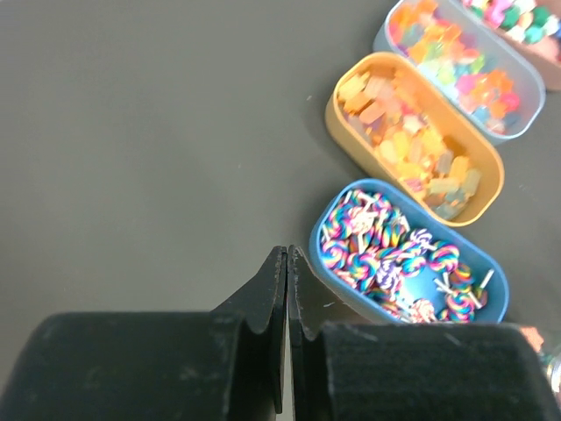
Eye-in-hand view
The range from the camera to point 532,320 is 36.3 cm.
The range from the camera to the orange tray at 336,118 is 33.0 cm.
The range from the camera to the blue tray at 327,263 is 30.6 cm.
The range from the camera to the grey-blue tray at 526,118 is 36.7 cm.
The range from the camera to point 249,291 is 9.3 cm.
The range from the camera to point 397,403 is 2.9 cm.
